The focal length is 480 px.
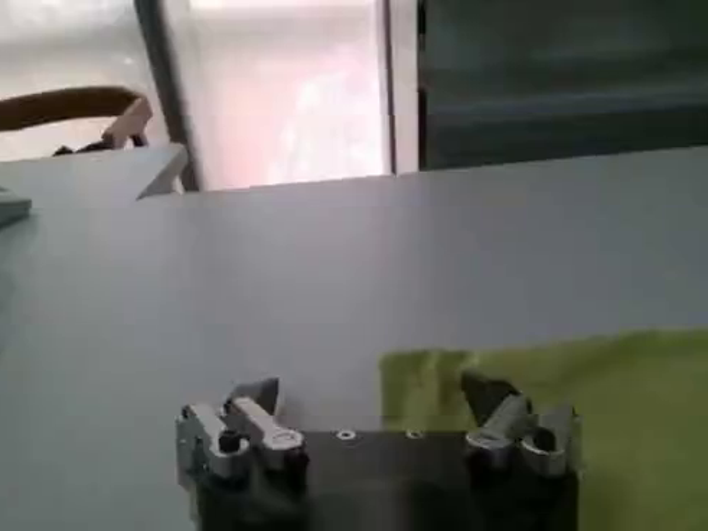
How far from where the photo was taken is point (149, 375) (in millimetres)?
246

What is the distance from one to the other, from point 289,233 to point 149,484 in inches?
8.95

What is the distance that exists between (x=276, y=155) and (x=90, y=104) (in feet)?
1.948

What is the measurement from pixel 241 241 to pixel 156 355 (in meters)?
0.135

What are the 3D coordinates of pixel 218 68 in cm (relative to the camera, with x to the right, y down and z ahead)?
(-42.9, -62.2, 149.7)

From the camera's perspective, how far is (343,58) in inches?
57.83

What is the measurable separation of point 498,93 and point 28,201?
90.2cm

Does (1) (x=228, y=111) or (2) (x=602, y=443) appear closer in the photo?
(2) (x=602, y=443)

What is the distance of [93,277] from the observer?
34.5 centimetres

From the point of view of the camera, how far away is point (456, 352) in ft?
0.785

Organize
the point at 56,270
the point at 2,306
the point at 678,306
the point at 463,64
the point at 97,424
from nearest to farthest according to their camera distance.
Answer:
the point at 97,424 < the point at 678,306 < the point at 2,306 < the point at 56,270 < the point at 463,64

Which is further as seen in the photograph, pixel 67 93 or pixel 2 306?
pixel 67 93

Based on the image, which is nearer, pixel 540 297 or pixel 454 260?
pixel 540 297

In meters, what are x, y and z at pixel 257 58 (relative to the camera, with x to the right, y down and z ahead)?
(-0.302, -0.645, 1.480)

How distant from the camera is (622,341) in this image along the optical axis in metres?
0.235

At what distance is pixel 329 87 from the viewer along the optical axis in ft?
4.959

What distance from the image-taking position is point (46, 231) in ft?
1.406

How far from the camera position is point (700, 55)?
3.952 feet

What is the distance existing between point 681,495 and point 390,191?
322 mm

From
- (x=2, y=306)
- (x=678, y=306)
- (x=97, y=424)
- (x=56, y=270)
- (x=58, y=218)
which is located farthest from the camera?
(x=58, y=218)

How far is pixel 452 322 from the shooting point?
26.7 centimetres

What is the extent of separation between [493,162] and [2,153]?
1.566 m

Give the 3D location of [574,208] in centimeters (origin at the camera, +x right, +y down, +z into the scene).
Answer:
(17.5, -4.5, 38.0)
